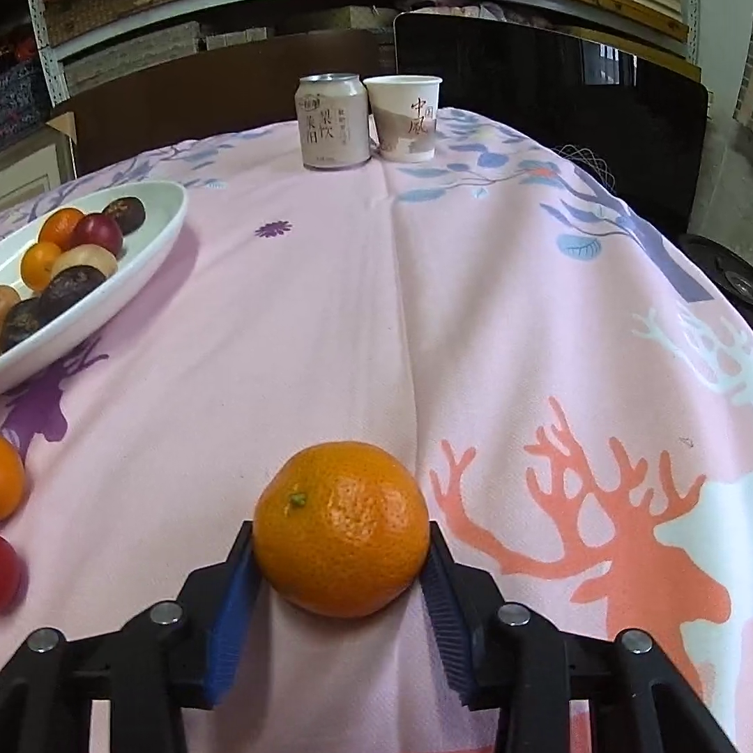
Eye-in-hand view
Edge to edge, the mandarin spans 2 inches.
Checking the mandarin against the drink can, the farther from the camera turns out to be the drink can.
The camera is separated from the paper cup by 12 inches.
